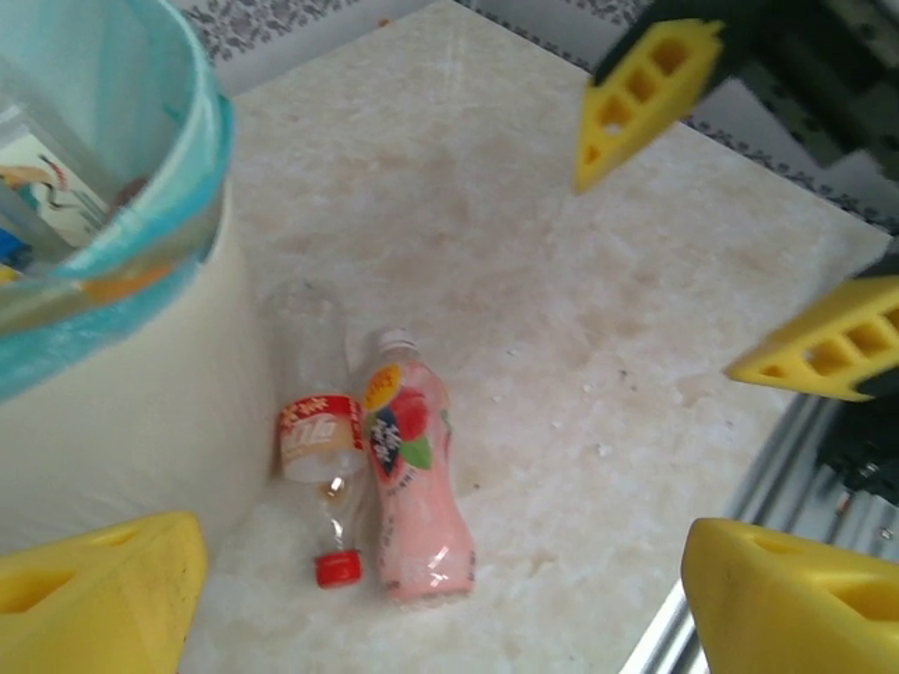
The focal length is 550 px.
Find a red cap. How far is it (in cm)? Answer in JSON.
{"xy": [339, 569], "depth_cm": 35.8}
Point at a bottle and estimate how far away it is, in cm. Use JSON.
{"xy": [426, 555], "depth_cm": 34.8}
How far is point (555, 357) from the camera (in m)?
0.51
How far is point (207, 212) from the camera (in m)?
0.20
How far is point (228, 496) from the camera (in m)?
0.36
